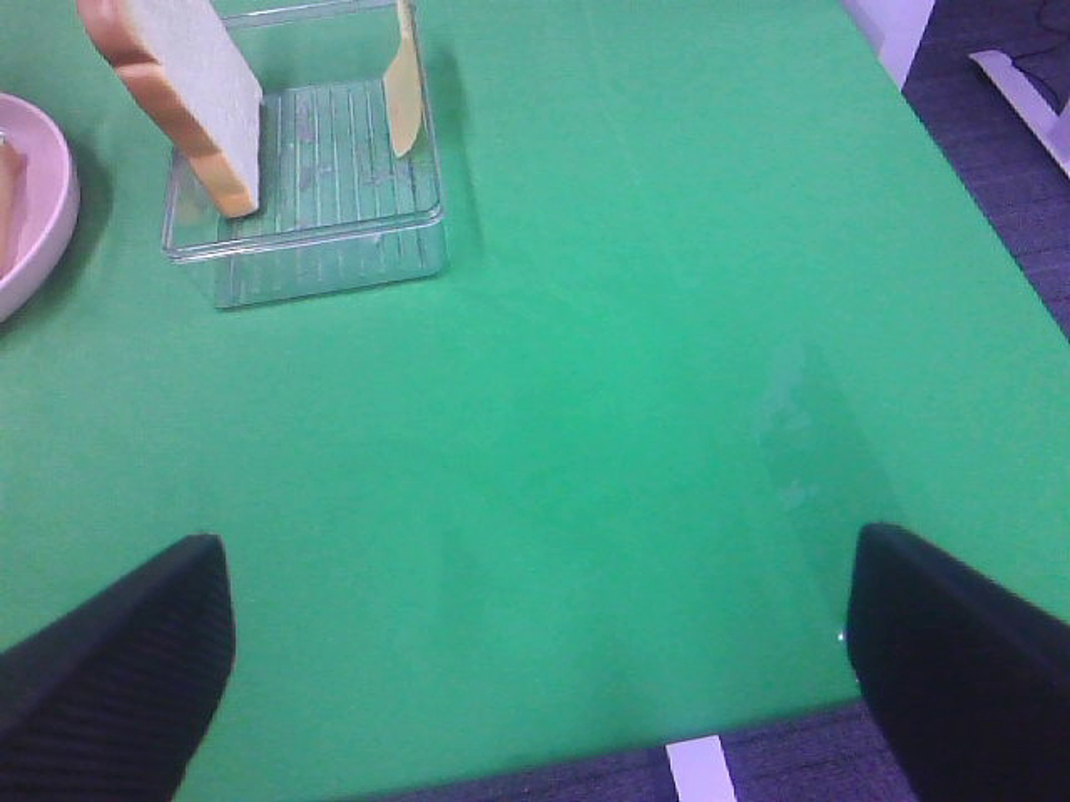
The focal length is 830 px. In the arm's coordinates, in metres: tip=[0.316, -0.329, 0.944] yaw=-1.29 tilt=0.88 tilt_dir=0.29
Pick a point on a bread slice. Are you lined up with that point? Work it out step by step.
Bread slice: at (169, 49)
Going straight down, the gripper lands at: (531, 742)
Offset right in the image ≈ -0.166 m
Offset up in the image ≈ 0.291 m
Image right, in the arm's axes = (cos(yaw), sin(yaw)) = (cos(-1.29), sin(-1.29)) = (0.277, -0.961)
Image up, in the arm's axes = (-sin(yaw), cos(yaw)) = (0.961, 0.277)
Move = offset right * image right + offset up * image up = -0.166 * (0.277, -0.961) + 0.291 * (0.961, 0.277) = (0.234, 0.240) m
New position = tip + move = (0.316, -0.329) + (0.234, 0.240) = (0.550, -0.089) m
Distance to move = sqrt(0.234^2 + 0.240^2) = 0.335 m
Lined up (within 0.02 m)? 0.335 >= 0.02, so no
